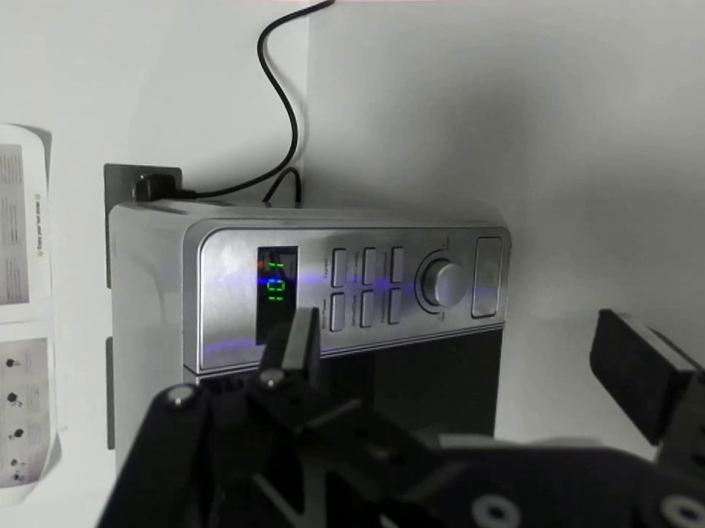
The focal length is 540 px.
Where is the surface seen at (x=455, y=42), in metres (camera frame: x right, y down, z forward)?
(0.087, -0.186, 0.450)

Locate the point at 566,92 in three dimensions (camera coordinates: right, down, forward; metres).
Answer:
(0.143, -0.115, 0.358)

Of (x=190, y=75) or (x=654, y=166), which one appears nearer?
(x=654, y=166)

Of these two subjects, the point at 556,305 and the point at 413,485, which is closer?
the point at 413,485

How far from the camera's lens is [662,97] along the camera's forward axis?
0.306m

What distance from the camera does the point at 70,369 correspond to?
59.7 cm

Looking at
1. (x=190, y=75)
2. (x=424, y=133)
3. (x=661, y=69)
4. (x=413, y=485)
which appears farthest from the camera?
(x=190, y=75)

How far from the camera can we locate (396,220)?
341 mm

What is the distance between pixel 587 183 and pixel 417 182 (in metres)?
0.176

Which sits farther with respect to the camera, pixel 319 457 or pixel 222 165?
pixel 222 165

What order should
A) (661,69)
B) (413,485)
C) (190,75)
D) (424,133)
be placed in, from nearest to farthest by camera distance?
(413,485), (661,69), (424,133), (190,75)

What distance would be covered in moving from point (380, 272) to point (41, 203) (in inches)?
16.25

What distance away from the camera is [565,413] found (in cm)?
36.8

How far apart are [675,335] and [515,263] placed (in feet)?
0.388

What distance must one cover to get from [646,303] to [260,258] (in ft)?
0.747

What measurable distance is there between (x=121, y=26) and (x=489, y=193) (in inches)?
17.27

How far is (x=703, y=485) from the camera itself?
75mm

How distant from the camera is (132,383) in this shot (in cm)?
41.7

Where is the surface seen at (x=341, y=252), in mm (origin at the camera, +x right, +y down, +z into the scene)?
(-6, -6, 305)

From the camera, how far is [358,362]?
12.89 inches

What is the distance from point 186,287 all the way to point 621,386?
203 mm

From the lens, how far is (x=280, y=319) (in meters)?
0.291

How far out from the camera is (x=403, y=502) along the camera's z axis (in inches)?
3.02
